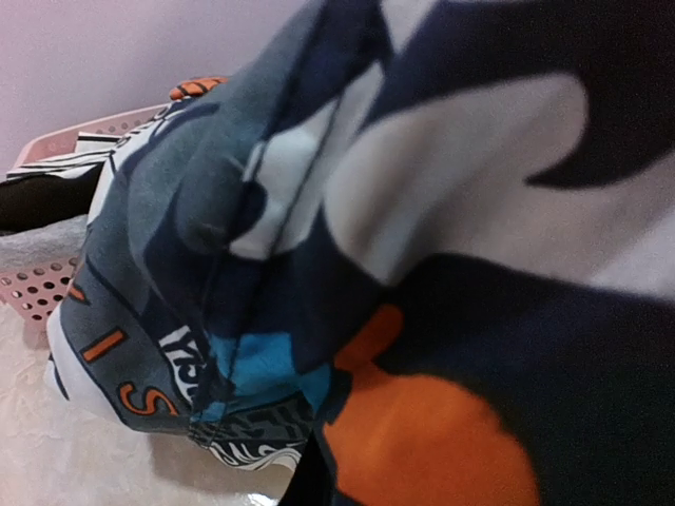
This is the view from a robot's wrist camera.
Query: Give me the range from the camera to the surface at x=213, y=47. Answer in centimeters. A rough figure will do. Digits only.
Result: 37
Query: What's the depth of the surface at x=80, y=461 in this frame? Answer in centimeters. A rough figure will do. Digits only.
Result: 17
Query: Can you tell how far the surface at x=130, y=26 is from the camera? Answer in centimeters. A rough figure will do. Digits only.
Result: 29
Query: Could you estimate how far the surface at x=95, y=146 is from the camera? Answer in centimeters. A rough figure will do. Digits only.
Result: 31
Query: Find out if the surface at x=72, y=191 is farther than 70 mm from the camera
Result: Yes
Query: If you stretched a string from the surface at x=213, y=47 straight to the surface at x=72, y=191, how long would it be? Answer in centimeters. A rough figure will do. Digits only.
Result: 29
